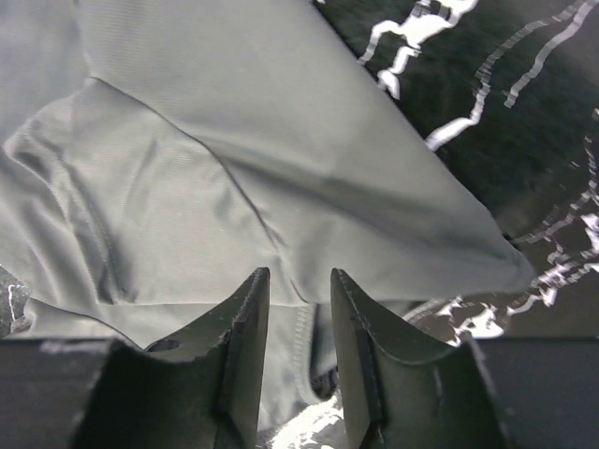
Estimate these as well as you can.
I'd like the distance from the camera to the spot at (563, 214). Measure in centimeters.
17.3 cm
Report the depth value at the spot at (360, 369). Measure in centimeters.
7.8 cm
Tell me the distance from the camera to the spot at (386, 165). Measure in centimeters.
18.7 cm
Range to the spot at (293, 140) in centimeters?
19.6 cm
